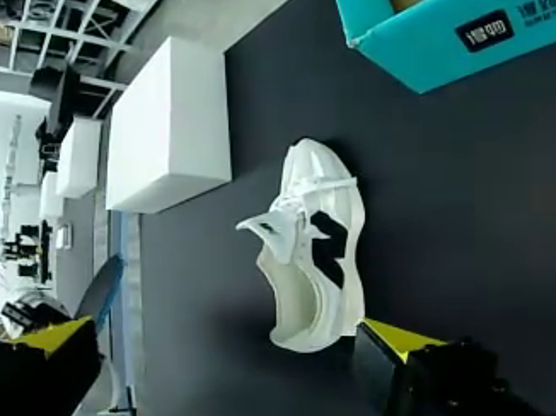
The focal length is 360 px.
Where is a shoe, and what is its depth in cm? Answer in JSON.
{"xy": [309, 231], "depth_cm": 42.6}
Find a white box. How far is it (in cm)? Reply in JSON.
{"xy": [169, 154], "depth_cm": 62.8}
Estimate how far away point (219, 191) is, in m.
0.742
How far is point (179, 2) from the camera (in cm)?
297.3
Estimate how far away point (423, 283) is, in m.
0.370
